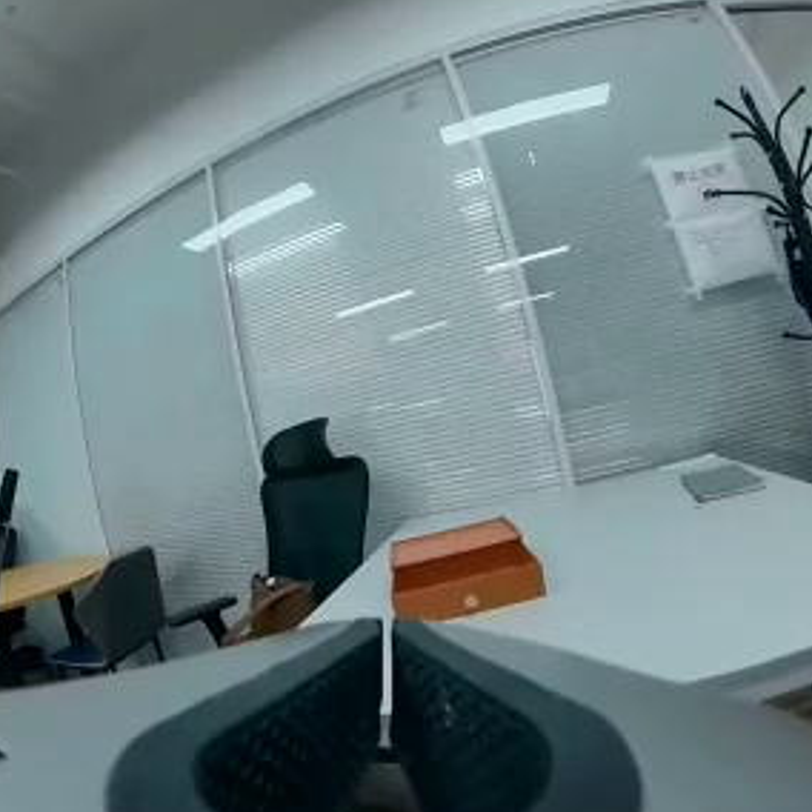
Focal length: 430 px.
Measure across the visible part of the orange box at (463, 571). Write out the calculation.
Physical size ~ 26.8 cm
Opposite edges: (392, 588), (534, 555)
Size in pixels = sqrt((534 - 392)**2 + (588 - 555)**2) = 146 px
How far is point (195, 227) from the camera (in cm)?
180.2
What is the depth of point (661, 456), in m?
1.23
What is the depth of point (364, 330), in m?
1.54
